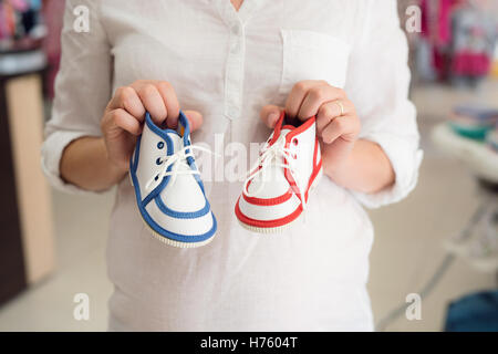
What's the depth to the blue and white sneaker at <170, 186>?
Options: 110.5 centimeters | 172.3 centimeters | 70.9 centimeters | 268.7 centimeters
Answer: 70.9 centimeters
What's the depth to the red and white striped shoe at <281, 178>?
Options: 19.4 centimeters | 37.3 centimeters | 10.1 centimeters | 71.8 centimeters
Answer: 71.8 centimeters
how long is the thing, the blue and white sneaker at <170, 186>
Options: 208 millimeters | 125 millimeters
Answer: 125 millimeters
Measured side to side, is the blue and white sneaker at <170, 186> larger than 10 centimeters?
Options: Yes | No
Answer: No
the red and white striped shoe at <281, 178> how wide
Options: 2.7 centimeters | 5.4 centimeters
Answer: 5.4 centimeters
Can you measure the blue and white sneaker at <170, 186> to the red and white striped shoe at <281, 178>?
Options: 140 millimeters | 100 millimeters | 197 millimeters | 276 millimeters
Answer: 100 millimeters
